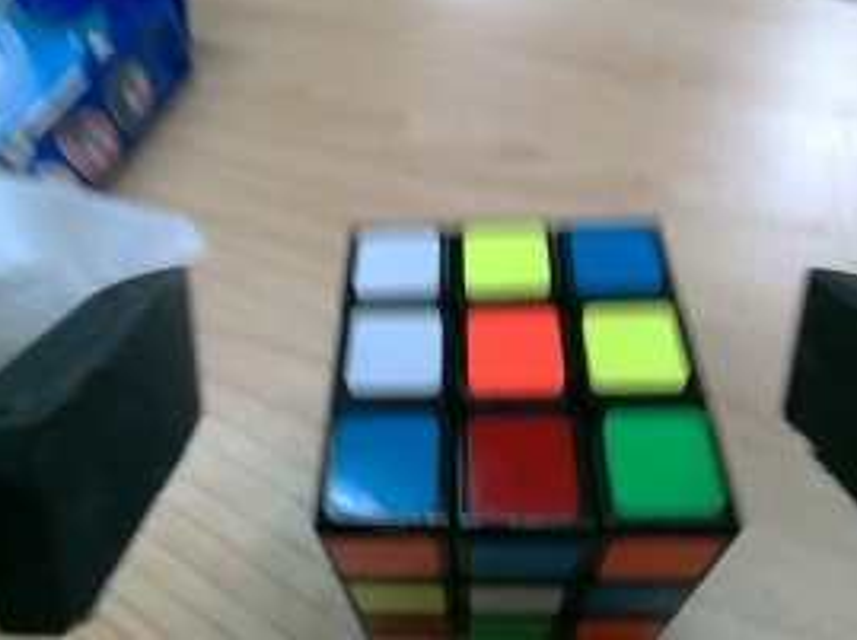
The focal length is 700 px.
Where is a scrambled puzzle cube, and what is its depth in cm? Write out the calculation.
Pixel: (527, 514)
Opposite edges: (331, 426), (713, 432)
Apparent size = sqrt((713 - 331)^2 + (432 - 426)^2) = 382 px
Physical size ≈ 5.2 cm
Depth = focal length * physical size / apparent size = 700 * 5.2 / 382 = 9.5 cm
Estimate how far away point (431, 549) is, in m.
0.09
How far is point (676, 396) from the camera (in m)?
0.10
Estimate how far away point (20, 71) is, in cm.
22.7
